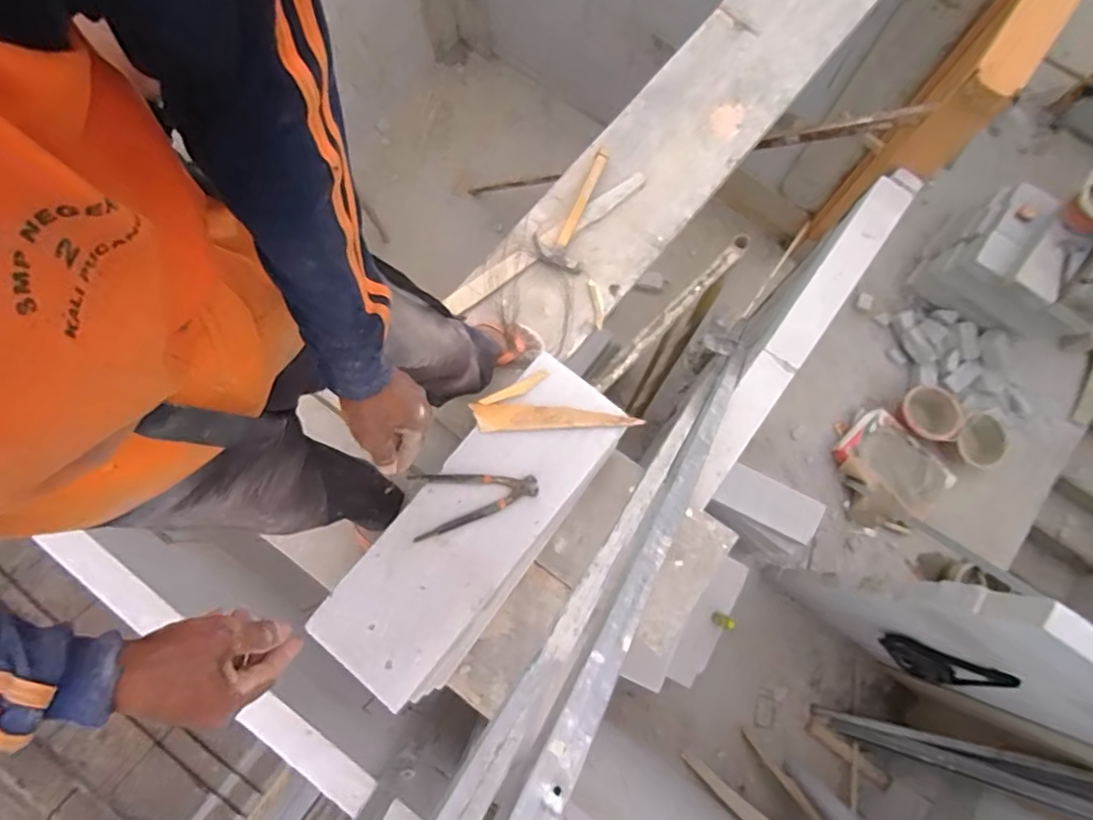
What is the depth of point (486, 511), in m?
0.943
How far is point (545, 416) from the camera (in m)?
0.980
